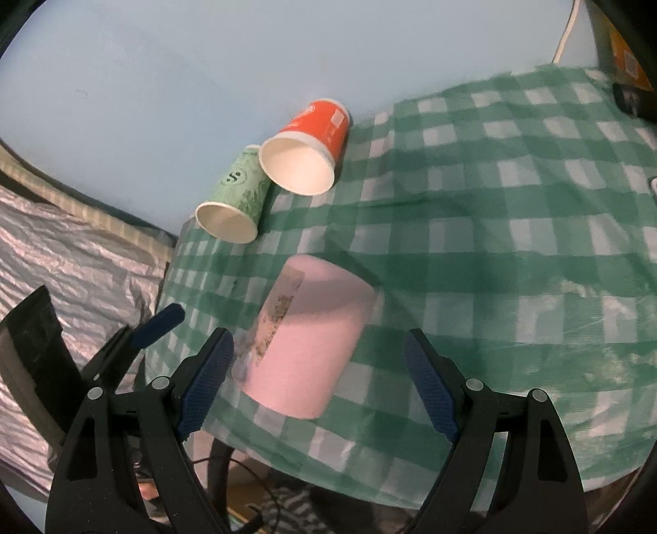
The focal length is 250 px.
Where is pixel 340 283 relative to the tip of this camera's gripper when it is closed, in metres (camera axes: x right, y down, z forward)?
(0.011, -0.027, 0.018)

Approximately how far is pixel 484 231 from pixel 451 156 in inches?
3.31

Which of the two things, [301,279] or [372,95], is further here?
[372,95]

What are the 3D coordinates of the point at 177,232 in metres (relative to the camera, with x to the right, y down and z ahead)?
(-0.413, -0.104, 0.653)

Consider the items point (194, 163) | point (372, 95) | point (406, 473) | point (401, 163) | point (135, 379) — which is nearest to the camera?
point (406, 473)

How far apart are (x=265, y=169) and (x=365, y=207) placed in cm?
12.6

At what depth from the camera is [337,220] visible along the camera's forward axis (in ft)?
0.808

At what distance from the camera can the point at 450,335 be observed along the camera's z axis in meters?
0.144

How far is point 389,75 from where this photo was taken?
22.6 cm

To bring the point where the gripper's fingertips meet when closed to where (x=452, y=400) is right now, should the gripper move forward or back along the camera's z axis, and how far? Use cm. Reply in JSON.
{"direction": "back", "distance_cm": 6.5}

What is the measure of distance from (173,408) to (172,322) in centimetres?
15.1

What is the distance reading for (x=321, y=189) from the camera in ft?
0.906

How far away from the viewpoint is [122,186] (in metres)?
0.454

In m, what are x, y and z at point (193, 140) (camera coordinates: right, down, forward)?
(-0.207, -0.210, 0.344)

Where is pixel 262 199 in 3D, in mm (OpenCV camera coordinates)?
(-74, -89, 315)

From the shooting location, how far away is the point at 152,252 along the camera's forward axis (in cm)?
58.9

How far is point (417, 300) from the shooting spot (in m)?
0.168

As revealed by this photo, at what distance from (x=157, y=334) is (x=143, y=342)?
15 millimetres

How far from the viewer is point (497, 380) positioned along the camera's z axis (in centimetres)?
11.2

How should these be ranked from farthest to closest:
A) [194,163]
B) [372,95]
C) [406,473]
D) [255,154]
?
1. [194,163]
2. [255,154]
3. [372,95]
4. [406,473]

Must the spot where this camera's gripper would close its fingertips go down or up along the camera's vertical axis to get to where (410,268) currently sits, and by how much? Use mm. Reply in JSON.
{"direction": "up", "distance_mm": 36}

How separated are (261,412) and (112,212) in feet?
2.425

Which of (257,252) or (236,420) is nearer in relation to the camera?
(236,420)

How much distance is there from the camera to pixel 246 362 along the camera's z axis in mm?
146

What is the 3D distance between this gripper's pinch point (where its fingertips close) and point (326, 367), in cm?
2.6

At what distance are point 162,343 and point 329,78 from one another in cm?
51.6

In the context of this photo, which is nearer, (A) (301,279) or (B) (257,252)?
(A) (301,279)
